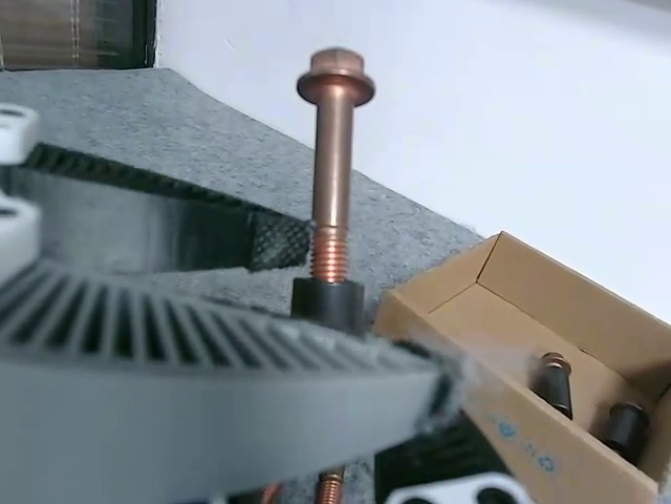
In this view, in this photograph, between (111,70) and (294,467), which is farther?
(111,70)

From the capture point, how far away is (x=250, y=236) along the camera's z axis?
0.115 metres

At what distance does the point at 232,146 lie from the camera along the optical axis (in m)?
0.516

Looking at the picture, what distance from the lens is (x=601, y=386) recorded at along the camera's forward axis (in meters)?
0.316

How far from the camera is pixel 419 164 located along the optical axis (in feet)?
1.622

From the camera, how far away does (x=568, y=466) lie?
214 mm

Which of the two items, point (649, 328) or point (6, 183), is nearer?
point (6, 183)

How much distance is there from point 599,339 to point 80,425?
1.171 feet

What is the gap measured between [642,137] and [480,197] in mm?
142

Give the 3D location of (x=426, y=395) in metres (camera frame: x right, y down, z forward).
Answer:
(0.012, 0.022, 0.074)

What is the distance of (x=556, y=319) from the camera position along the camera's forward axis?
1.159 feet

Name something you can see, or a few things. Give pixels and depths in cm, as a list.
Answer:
- black sleeve (326, 300): 10.6 cm

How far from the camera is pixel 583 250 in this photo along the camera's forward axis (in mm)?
426

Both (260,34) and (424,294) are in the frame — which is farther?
(260,34)

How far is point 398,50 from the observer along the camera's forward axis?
471 mm

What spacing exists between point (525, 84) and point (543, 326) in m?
0.207

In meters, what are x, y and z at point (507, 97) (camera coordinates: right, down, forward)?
(0.142, -0.139, 0.423)

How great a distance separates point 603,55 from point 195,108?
446 millimetres
